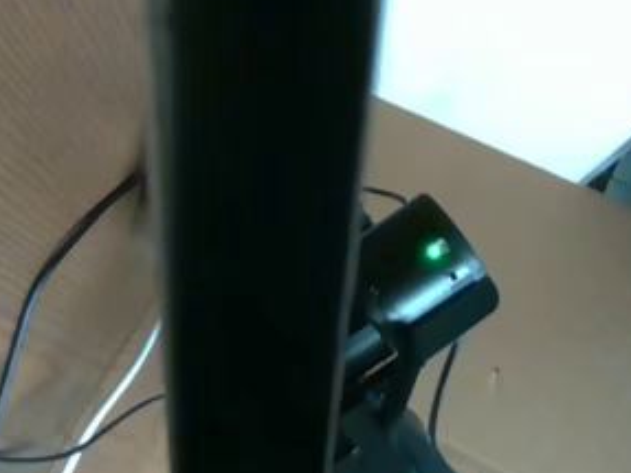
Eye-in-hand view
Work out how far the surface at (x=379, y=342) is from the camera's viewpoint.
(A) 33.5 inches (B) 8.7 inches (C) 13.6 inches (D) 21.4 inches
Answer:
C
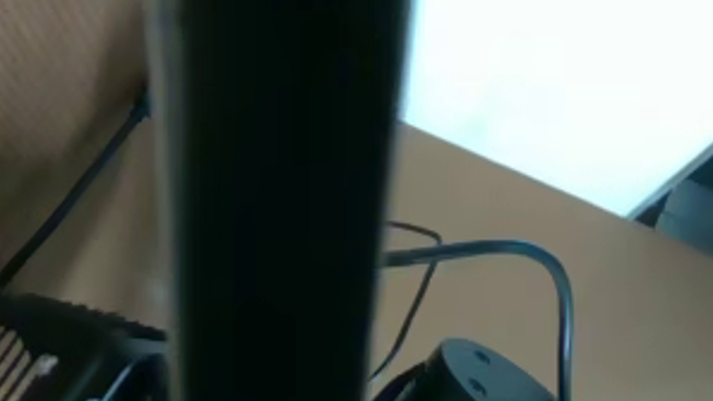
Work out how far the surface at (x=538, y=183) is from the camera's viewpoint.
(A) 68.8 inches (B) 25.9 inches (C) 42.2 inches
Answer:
C
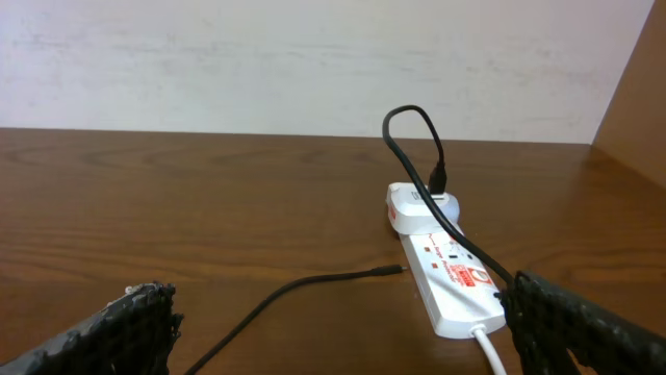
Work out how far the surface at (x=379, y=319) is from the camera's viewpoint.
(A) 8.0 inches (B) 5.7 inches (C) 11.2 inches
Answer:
C
